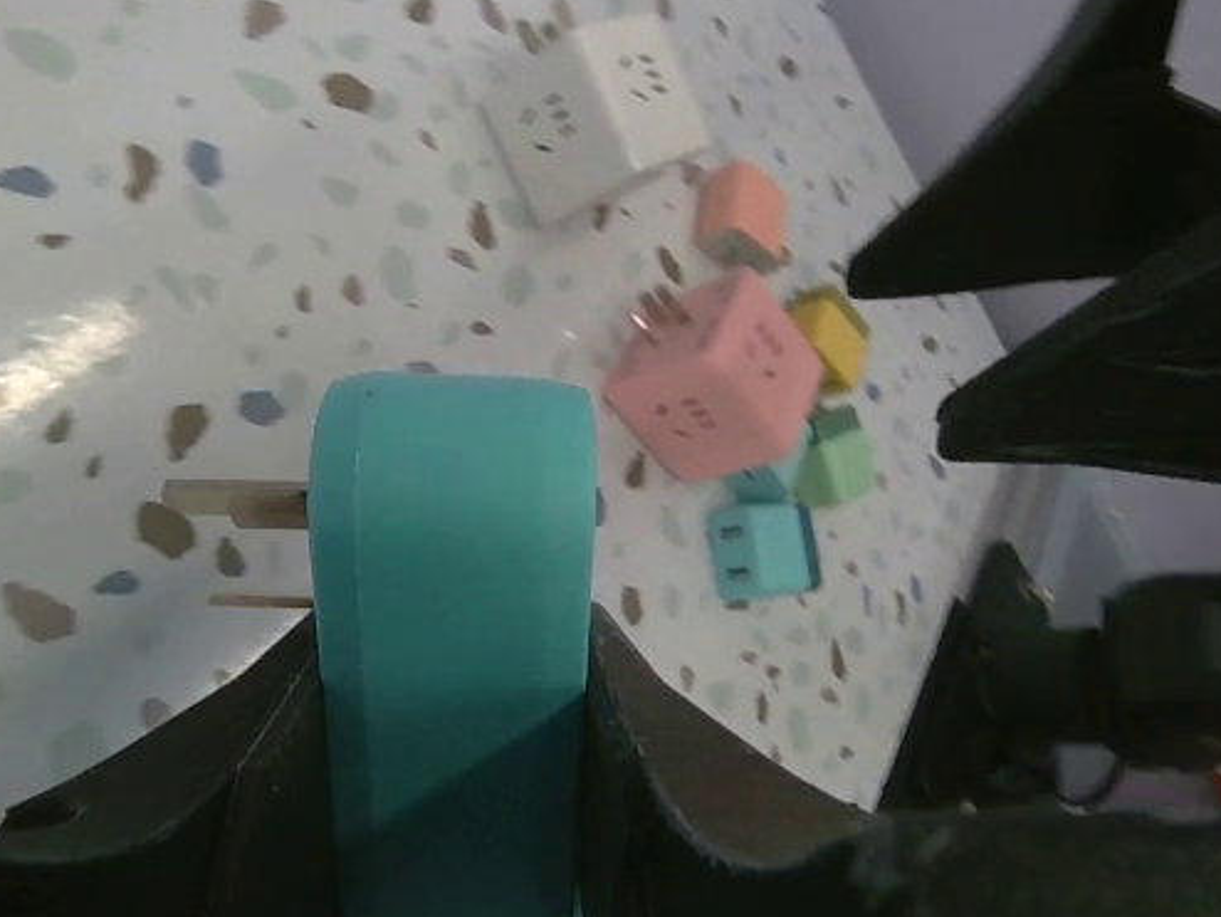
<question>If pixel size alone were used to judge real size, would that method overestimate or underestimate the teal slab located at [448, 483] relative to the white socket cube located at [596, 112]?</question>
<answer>overestimate</answer>
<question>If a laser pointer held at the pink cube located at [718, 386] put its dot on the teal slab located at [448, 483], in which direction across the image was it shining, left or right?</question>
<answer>left</answer>
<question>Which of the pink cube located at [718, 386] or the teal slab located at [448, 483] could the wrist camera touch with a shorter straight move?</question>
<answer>the teal slab</answer>
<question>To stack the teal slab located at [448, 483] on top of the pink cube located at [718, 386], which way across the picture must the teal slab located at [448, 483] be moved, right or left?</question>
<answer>right</answer>
